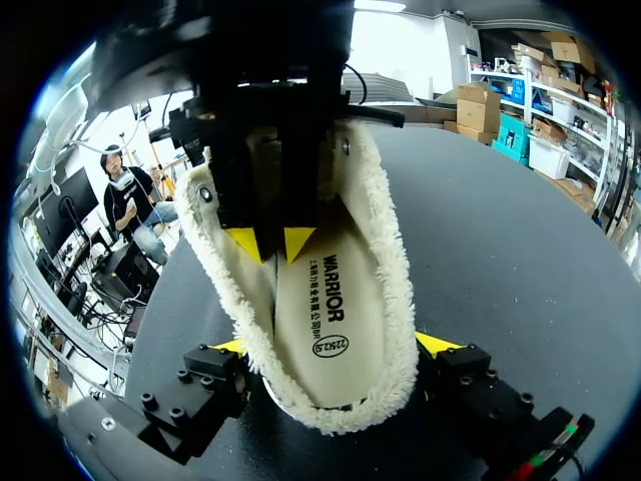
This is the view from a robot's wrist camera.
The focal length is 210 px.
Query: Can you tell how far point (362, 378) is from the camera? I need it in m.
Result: 0.073 m.
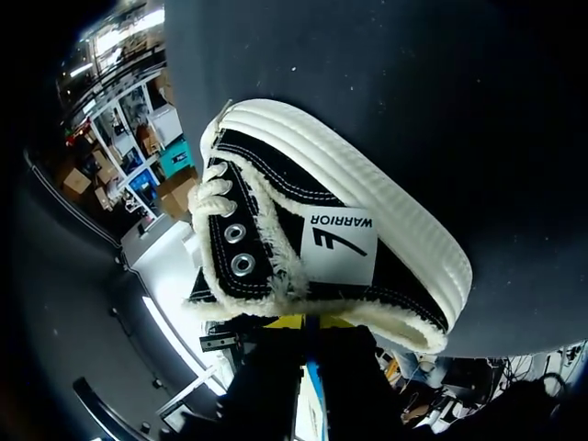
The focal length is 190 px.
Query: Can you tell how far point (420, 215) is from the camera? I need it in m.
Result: 0.093 m.
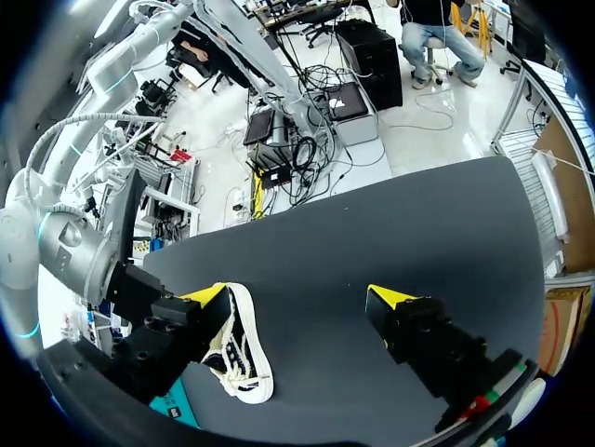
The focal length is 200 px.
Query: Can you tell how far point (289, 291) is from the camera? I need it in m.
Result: 0.319 m.
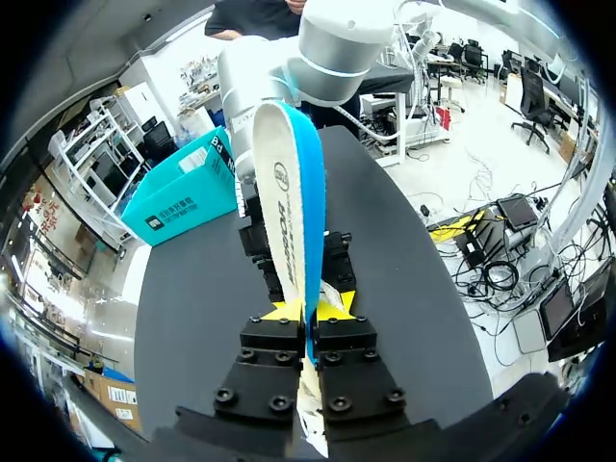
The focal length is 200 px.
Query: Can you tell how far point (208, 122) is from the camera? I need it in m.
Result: 2.902 m.
